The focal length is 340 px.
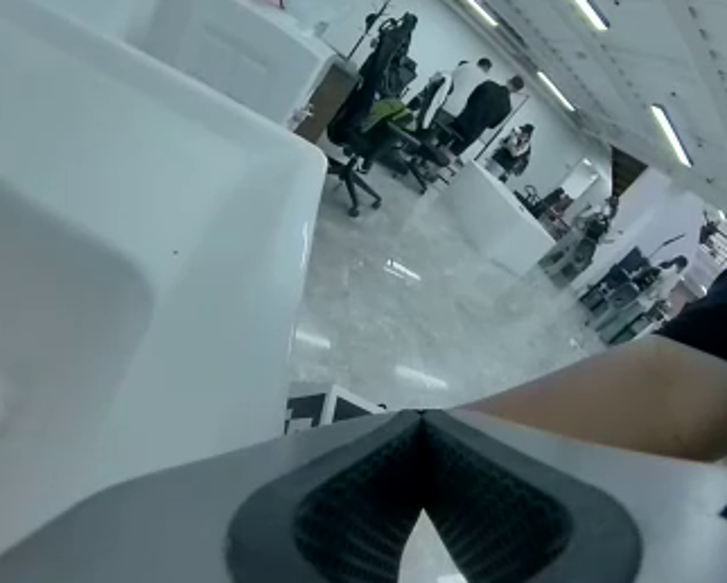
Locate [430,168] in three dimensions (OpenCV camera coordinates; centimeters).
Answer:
(73.9, -139.9, 367.8)

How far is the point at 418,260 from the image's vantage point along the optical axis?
235.5 cm

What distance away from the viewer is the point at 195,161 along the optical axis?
9.45 inches

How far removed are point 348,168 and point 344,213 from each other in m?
0.347

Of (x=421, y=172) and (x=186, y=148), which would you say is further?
(x=421, y=172)

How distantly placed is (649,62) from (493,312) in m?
3.568

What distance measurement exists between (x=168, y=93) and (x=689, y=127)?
5.473 metres

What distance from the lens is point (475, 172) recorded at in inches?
134.01

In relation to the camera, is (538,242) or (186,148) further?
(538,242)

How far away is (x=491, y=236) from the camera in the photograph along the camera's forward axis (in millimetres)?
3185

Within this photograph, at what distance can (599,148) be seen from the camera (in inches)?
164.24

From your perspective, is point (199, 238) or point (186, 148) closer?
point (199, 238)

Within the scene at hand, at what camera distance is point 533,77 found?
418.7 cm

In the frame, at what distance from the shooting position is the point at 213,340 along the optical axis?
15.0cm

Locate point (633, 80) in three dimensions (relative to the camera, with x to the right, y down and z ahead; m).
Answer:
(3.590, -2.814, 3.231)

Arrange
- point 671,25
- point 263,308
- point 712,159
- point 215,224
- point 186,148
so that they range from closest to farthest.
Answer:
point 263,308 → point 215,224 → point 186,148 → point 671,25 → point 712,159

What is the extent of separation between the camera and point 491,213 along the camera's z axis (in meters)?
3.215

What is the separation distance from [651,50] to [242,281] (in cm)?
460.1

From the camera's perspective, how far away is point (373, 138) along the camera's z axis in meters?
1.954

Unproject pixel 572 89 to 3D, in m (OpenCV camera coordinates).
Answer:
(3.188, -3.119, 4.145)

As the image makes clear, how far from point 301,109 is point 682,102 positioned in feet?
15.415

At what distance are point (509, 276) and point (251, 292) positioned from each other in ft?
11.419

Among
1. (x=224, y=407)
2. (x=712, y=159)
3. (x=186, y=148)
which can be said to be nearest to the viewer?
(x=224, y=407)
